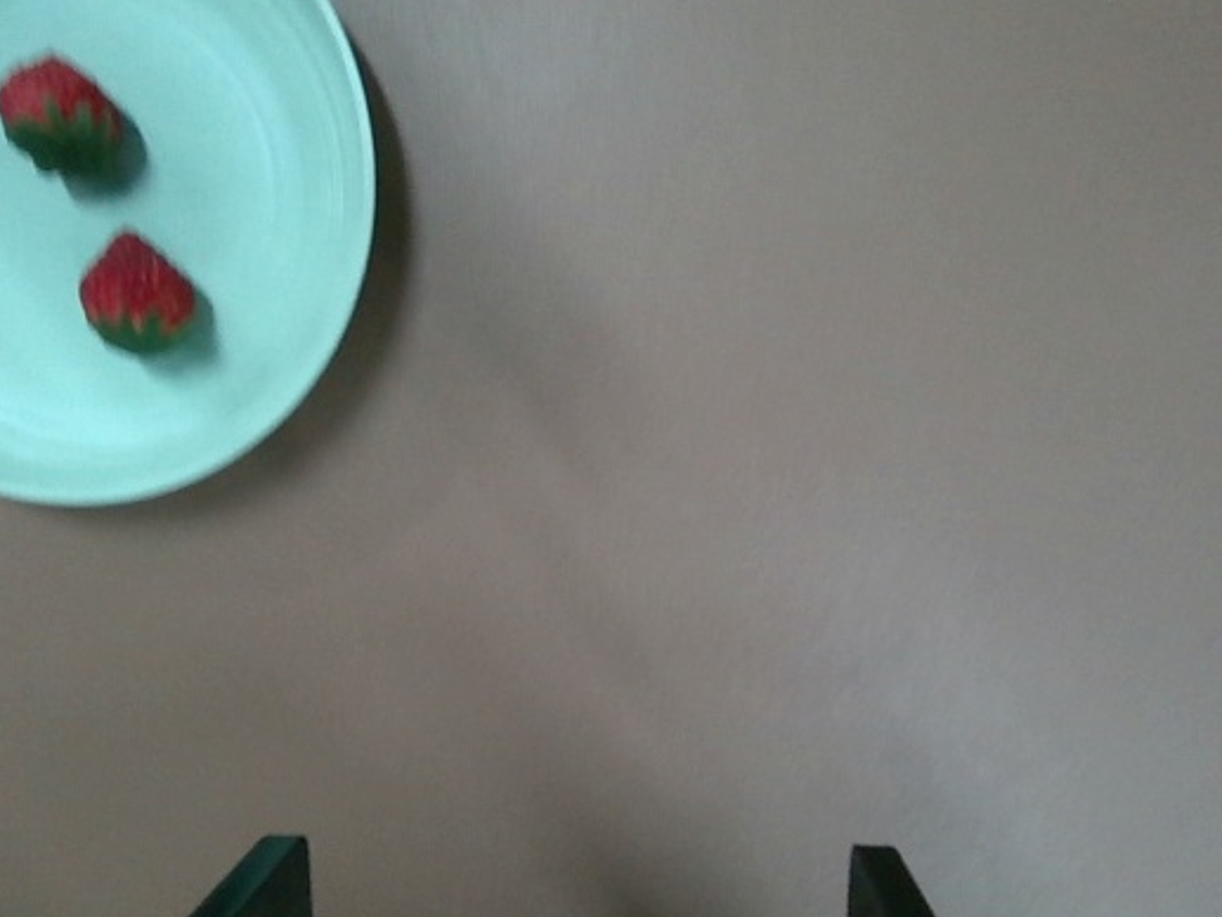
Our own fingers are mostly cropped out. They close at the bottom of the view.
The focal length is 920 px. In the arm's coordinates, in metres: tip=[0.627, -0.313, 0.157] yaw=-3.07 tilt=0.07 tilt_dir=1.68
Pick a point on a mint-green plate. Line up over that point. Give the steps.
Mint-green plate: at (3, 395)
Spot straight below the gripper: (607, 655)
Offset right in the image ≈ -0.196 m
Offset up in the image ≈ 0.095 m
Image right, in the arm's axes = (cos(yaw), sin(yaw)) = (cos(-3.07), sin(-3.07)) = (-0.997, -0.072)
Image up, in the arm's axes = (-sin(yaw), cos(yaw)) = (0.072, -0.997)
Move = offset right × image right + offset up × image up = -0.196 × (-0.997, -0.072) + 0.095 × (0.072, -0.997) = (0.202, -0.081) m
Target = tip + move = (0.627, -0.313) + (0.202, -0.081) = (0.829, -0.394) m
Length of the move = √(0.202² + (-0.081)²) = 0.218 m
Lined up before the move (within 0.02 m)? 0.218 ≥ 0.02, so no
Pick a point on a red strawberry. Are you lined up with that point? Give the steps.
Red strawberry: at (135, 291)
Spot straight below the gripper: (607, 655)
Offset right in the image ≈ -0.137 m
Offset up in the image ≈ 0.124 m
Image right, in the arm's axes = (cos(yaw), sin(yaw)) = (cos(-3.07), sin(-3.07)) = (-0.997, -0.072)
Image up, in the arm's axes = (-sin(yaw), cos(yaw)) = (0.072, -0.997)
Move = offset right × image right + offset up × image up = -0.137 × (-0.997, -0.072) + 0.124 × (0.072, -0.997) = (0.146, -0.114) m
Target = tip + move = (0.627, -0.313) + (0.146, -0.114) = (0.773, -0.427) m
Length of the move = √(0.146² + (-0.114)²) = 0.185 m
Lined up (within 0.02 m)? 0.185 ≥ 0.02, so no
